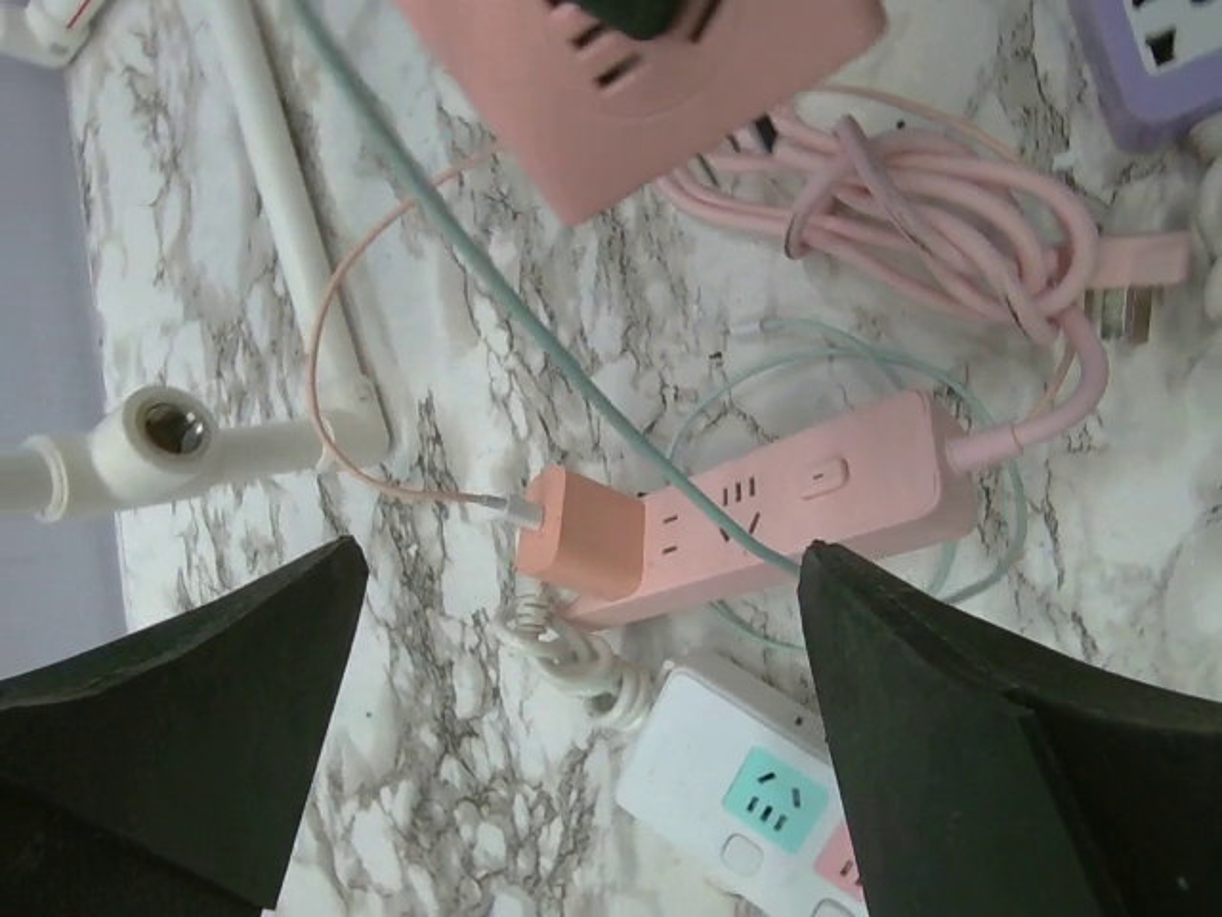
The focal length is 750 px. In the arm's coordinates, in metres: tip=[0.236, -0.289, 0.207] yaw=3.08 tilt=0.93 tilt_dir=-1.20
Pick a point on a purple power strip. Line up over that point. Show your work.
Purple power strip: pixel (1152, 48)
Where the gripper would land: (773, 502)
Offset right in the image ~ 0.107 m
Offset up in the image ~ 0.139 m
Image right, in the arm's axes = (cos(yaw), sin(yaw)) = (cos(3.08), sin(3.08)) = (-0.998, 0.062)
Image up, in the arm's axes = (-sin(yaw), cos(yaw)) = (-0.062, -0.998)
Move = offset right * image right + offset up * image up = 0.107 * (-0.998, 0.062) + 0.139 * (-0.062, -0.998) = (-0.115, -0.132) m
Target = tip + move = (0.236, -0.289) + (-0.115, -0.132) = (0.121, -0.421) m
Length of the move = sqrt((-0.115)**2 + (-0.132)**2) = 0.175 m
Already lined up (within 0.02 m)? 0.175 >= 0.02, so no
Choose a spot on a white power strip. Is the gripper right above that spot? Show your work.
White power strip: pixel (728, 774)
Where the gripper would land: (773, 502)
Offset right in the image ~ -0.030 m
Offset up in the image ~ -0.120 m
Image right, in the arm's axes = (cos(yaw), sin(yaw)) = (cos(3.08), sin(3.08)) = (-0.998, 0.062)
Image up, in the arm's axes = (-sin(yaw), cos(yaw)) = (-0.062, -0.998)
Move = offset right * image right + offset up * image up = -0.030 * (-0.998, 0.062) + (-0.120) * (-0.062, -0.998) = (0.037, 0.118) m
Target = tip + move = (0.236, -0.289) + (0.037, 0.118) = (0.273, -0.171) m
Length of the move = sqrt(0.037**2 + 0.118**2) = 0.124 m
Lined up (within 0.02 m)? 0.124 >= 0.02, so no
